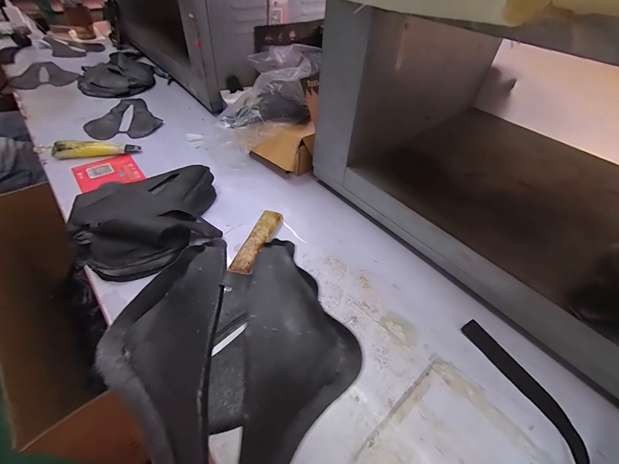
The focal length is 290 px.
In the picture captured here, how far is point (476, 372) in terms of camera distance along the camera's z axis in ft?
1.343

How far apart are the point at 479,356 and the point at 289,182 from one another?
491 millimetres

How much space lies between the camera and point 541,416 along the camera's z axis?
38.0cm

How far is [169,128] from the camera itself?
799 mm

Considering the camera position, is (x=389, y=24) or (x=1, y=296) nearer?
(x=389, y=24)

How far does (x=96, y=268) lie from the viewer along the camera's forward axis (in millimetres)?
455

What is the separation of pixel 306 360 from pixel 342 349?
0.024 meters

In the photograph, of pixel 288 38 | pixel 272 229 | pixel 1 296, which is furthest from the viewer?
pixel 1 296

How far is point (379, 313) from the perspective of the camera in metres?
0.464

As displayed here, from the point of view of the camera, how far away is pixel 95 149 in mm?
676

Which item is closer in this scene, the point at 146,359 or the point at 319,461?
the point at 146,359

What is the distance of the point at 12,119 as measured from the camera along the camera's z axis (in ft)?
3.289

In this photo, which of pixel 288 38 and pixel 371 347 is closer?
pixel 371 347

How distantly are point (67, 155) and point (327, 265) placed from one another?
2.116 feet

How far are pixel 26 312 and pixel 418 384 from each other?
4.546 ft

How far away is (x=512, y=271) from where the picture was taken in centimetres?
42.3

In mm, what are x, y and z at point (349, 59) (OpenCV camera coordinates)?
(62, -268, 458)

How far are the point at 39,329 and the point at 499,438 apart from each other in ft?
4.726

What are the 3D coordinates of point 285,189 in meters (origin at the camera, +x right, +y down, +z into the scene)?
(-0.056, -0.096, 0.671)

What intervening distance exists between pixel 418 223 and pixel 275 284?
36.6cm

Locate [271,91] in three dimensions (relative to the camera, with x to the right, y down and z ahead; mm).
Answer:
(-80, -295, 617)

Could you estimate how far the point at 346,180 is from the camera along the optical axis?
0.590 metres

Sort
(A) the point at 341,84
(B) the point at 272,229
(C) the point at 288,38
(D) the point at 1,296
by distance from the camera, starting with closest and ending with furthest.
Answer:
1. (A) the point at 341,84
2. (B) the point at 272,229
3. (C) the point at 288,38
4. (D) the point at 1,296
